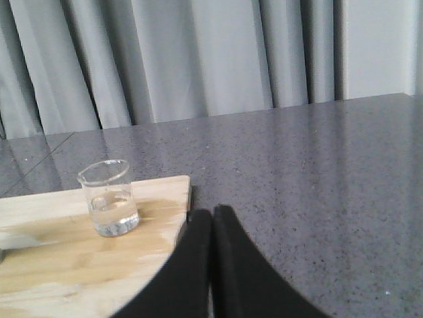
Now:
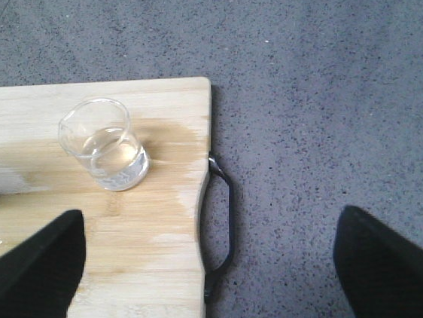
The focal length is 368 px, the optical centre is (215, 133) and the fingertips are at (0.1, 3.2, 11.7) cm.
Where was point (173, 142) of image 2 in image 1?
[160, 207]
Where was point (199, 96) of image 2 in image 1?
[181, 183]
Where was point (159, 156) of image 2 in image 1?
[148, 215]
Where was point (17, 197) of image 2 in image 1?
[28, 249]
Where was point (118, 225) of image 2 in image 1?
[110, 254]
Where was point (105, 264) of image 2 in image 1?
[97, 277]
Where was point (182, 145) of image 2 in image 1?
[166, 208]
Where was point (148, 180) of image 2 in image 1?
[137, 229]
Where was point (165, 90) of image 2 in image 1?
[156, 183]
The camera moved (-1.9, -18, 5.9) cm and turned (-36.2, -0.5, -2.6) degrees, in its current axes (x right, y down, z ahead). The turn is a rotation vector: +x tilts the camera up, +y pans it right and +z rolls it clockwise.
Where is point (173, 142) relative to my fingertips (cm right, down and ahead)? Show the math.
In image 1: (160, 207)
Lens distortion: small
Without the rotation = (160, 207) rotated by (36.2, 0.5, 2.6) degrees = (161, -40)
Disparity in y = -40 − 142 = -182 px
Pixels from centre = -40 − 133 = -173 px
Depth = (focal length × move down − pixels from centre × move ahead) ÷ disparity = (368 × (-18) − (-173) × 5.9) ÷ (-182) = (-6624 − (-1020.7)) ÷ (-182) = -5603.3 ÷ (-182) = 30.8 cm
Right of the camera = (x − centre x) × depth ÷ focal length = (173 − 215) × 30.8 ÷ 368 = -3.5 cm
Down from the camera = (y − centre y) × depth ÷ focal length = (142 − 133) × 30.8 ÷ 368 = 0.8 cm
From the fingertips = (right, down, depth) − fingertips = (-3.5, 0.8, 30.8) − (0.1, 3.2, 11.7) = (-3.6, -2.4, 19.1) cm
Between the fingers? no
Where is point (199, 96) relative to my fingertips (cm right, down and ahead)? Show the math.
In image 1: (181, 183)
Lens distortion: small
Without the rotation = (181, 183) rotated by (36.2, 0.5, 2.6) degrees = (184, -68)
Disparity in y = -68 − 96 = -164 px
Pixels from centre = -68 − 133 = -201 px
Depth = (focal length × move down − pixels from centre × move ahead) ÷ disparity = (368 × (-18) − (-201) × 5.9) ÷ (-164) = (-6624 − (-1185.9)) ÷ (-164) = -5438.1 ÷ (-164) = 33.2 cm
Right of the camera = (x − centre x) × depth ÷ focal length = (199 − 215) × 33.2 ÷ 368 = -1.4 cm
Down from the camera = (y − centre y) × depth ÷ focal length = (96 − 133) × 33.2 ÷ 368 = -3.3 cm
From the fingertips = (right, down, depth) − fingertips = (-1.4, -3.3, 33.2) − (0.1, 3.2, 11.7) = (-1.5, -6.5, 21.5) cm
Between the fingers? no
